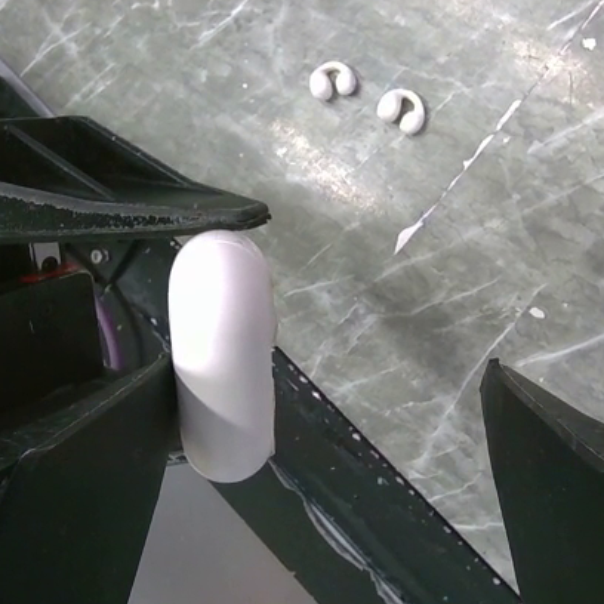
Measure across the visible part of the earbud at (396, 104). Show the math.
Physical span ≈ 2.8 cm
Edge pixels: (382, 96), (424, 121)
Span in the image = √((424 − 382)² + (121 − 96)²) = 49 px
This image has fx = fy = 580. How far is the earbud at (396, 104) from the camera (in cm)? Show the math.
Distance = focal length × physical span ÷ span in the image = 580 × 2.8 ÷ 49 = 33.1 cm
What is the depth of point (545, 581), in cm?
10.0
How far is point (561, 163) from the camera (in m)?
0.309
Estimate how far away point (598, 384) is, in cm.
31.6
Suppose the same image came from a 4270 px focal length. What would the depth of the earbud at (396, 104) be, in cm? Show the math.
Distance = focal length × physical span ÷ span in the image = 4270 × 2.8 ÷ 49 = 244.0 cm
